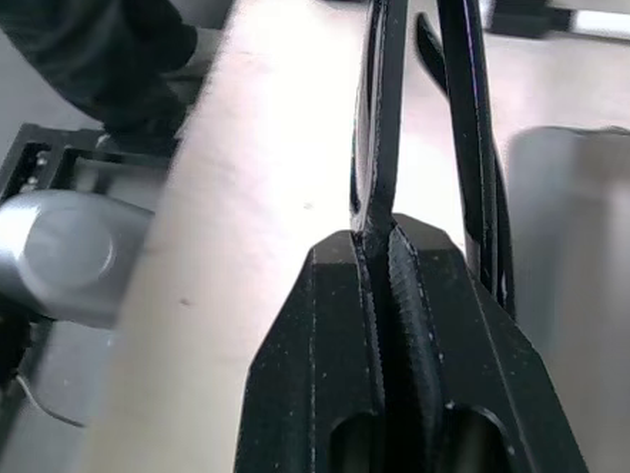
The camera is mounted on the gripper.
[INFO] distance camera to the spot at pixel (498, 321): 0.066 m
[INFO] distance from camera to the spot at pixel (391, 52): 0.101 m
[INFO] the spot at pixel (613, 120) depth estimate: 0.208 m
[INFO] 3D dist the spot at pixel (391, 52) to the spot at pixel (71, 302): 0.337 m
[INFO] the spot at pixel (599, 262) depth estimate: 0.186 m
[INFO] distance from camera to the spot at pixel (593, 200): 0.193 m
